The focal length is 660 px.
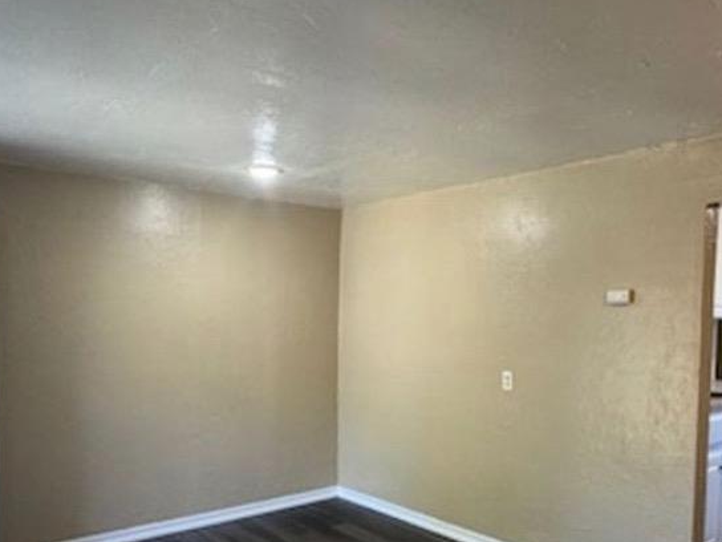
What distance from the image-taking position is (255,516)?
4797 millimetres

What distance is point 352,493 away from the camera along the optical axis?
5195 mm

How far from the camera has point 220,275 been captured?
4.80 metres

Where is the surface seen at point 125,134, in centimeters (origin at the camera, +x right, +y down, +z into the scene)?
(-112, -62, 338)

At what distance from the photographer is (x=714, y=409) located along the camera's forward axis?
11.6 ft

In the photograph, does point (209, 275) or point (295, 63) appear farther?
point (209, 275)

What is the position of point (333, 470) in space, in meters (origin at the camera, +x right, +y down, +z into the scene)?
(-0.21, 1.69, 5.33)

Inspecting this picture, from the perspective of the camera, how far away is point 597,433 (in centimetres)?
346

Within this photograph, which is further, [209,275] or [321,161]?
[209,275]

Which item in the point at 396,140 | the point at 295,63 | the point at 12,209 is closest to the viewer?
the point at 295,63

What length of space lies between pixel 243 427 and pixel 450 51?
135 inches

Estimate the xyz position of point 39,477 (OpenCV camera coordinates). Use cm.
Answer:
(-194, 128, 399)

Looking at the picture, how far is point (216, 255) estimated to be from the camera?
4.79 metres

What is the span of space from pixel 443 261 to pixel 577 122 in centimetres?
169

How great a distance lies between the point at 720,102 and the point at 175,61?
6.74 ft

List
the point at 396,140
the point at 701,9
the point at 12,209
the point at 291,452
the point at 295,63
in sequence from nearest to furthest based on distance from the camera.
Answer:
the point at 701,9, the point at 295,63, the point at 396,140, the point at 12,209, the point at 291,452

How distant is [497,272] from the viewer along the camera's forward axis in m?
4.13

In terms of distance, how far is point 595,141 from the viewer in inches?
129

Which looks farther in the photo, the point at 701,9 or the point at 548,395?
the point at 548,395

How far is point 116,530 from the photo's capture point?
4238 mm

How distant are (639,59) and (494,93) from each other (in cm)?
57

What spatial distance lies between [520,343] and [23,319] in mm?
2974

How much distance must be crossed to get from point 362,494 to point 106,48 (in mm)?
3830
